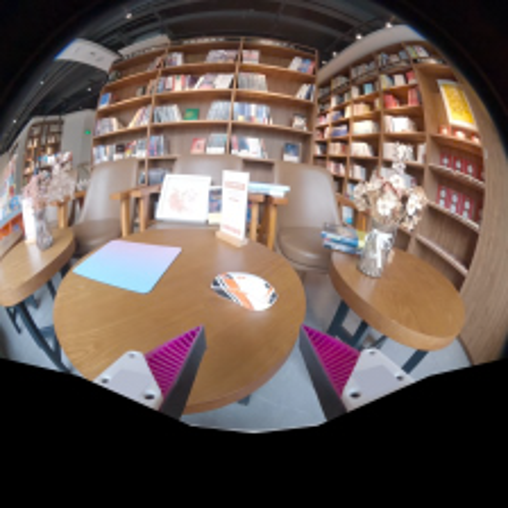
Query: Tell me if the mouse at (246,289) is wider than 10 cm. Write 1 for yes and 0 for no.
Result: 0
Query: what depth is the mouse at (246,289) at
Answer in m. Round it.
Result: 0.35 m.
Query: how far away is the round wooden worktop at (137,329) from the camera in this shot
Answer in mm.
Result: 252 mm.
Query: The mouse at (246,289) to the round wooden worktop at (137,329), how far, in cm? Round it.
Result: 20 cm.
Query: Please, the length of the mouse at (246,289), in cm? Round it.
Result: 11 cm.
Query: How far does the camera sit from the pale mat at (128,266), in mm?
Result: 401 mm.
